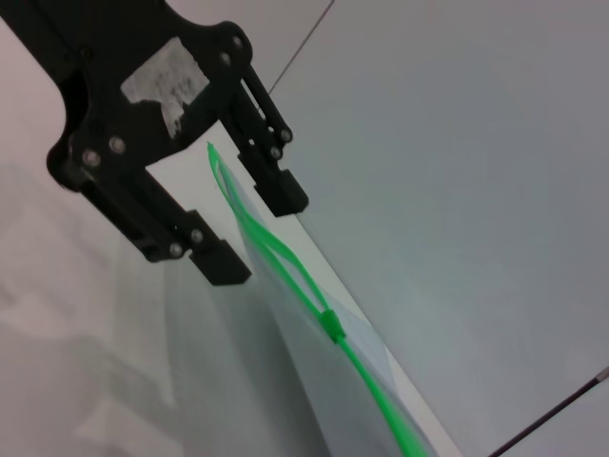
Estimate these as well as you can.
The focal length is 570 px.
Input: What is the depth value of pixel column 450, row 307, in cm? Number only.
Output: 47.3
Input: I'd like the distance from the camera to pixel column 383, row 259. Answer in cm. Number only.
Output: 51.9
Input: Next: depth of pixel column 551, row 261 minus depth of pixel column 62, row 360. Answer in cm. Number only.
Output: 11.8
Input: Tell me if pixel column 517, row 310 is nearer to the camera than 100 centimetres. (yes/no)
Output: Yes.
